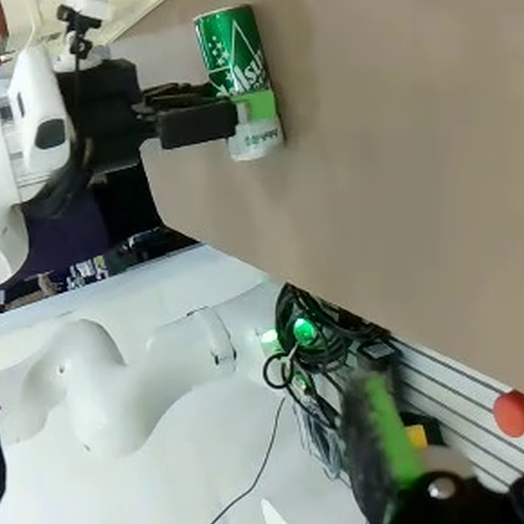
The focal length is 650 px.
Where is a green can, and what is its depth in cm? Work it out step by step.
Position in the image: (234, 60)
Edge pixels: (221, 9), (261, 155)
Apparent size = sqrt((261 - 221)^2 + (155 - 9)^2) = 151 px
True size ≈ 13.3 cm
Depth = focal length * true size / apparent size = 650 * 13.3 / 151 = 57.3 cm
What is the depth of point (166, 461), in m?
1.495
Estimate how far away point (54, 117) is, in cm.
45.1
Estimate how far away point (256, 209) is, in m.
0.693
